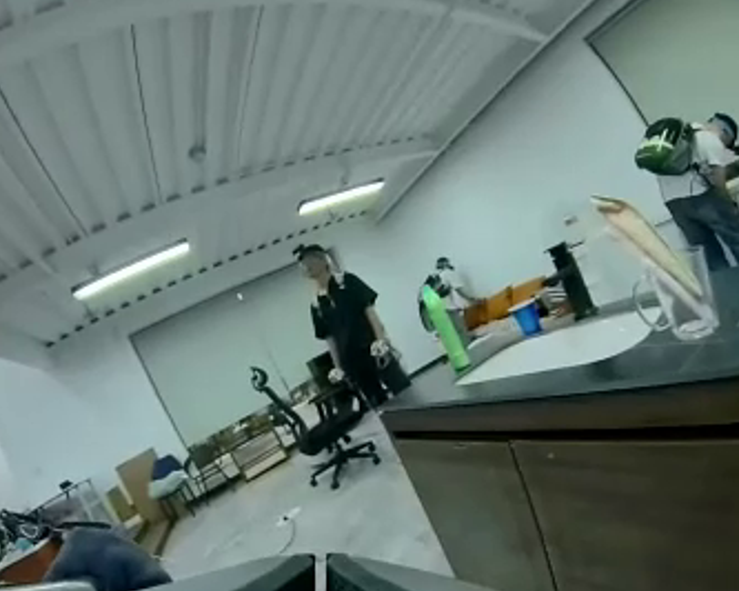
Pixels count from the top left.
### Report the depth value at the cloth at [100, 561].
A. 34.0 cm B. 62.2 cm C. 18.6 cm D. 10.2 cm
D.

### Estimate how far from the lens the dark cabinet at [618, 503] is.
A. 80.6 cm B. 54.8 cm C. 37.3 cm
C.

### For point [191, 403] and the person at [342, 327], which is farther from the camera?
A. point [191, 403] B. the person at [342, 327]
A.

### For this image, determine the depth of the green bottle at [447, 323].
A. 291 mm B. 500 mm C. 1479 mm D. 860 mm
D.

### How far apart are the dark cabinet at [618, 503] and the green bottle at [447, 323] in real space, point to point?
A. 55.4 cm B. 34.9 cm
A.

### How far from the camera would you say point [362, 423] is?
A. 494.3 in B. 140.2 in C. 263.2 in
B.

